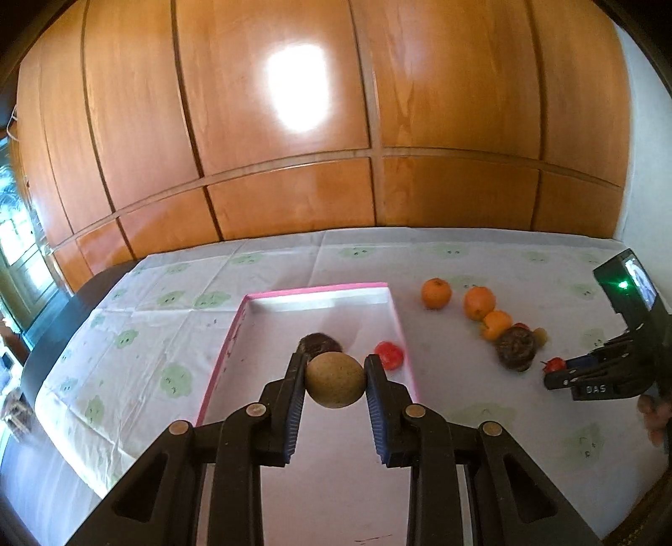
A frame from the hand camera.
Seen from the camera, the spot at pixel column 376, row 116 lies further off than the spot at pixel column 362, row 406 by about 18.0 cm.
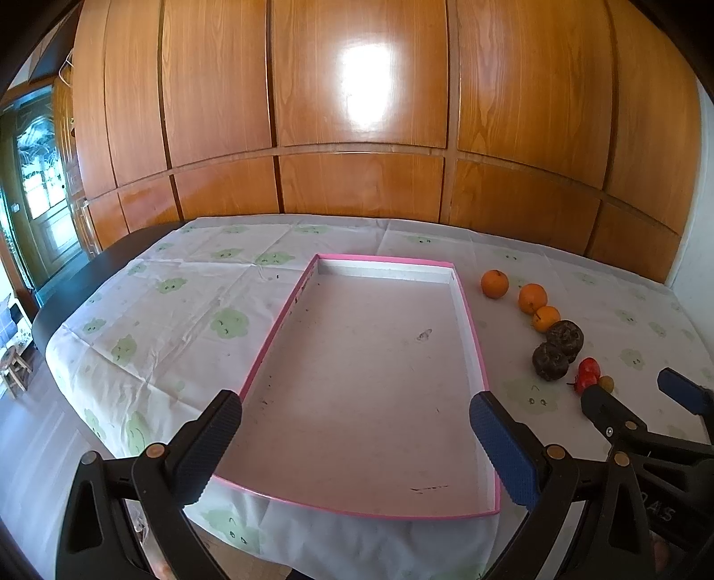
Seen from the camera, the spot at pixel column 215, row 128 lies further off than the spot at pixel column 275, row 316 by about 20.0 cm.
